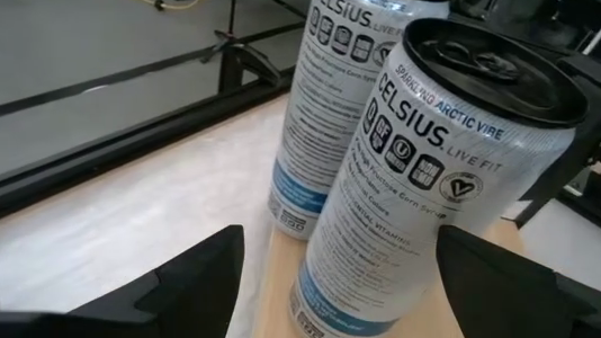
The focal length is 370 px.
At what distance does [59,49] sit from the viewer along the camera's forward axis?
179.6 cm

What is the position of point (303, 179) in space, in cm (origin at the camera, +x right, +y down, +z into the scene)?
(0.2, 0.6, 20.0)

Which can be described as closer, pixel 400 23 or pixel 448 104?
pixel 448 104

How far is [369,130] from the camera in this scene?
107 millimetres

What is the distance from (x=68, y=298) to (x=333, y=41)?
0.21 metres

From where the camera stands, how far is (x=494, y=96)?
87mm

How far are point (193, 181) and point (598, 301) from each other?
285mm

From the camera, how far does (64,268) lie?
0.23 meters

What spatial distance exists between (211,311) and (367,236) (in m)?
0.06

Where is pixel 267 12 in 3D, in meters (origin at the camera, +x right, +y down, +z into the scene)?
(-0.242, -1.143, 2.690)

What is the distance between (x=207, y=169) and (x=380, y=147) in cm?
24.2

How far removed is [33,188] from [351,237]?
0.24 metres

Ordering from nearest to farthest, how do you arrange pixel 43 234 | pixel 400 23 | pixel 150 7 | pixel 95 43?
pixel 400 23 < pixel 43 234 < pixel 95 43 < pixel 150 7

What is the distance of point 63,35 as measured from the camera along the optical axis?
6.178 ft

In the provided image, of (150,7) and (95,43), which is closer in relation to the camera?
(95,43)

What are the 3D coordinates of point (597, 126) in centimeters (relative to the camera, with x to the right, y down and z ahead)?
(13.1, -1.9, 15.7)

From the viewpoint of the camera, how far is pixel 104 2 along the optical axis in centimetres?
221.8

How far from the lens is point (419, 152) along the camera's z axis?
3.70 inches

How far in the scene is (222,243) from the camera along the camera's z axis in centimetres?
9.0

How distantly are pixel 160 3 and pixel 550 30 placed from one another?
7.392 ft

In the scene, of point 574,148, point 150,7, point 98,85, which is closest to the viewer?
point 574,148

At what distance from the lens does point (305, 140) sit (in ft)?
0.61

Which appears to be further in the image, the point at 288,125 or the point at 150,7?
the point at 150,7
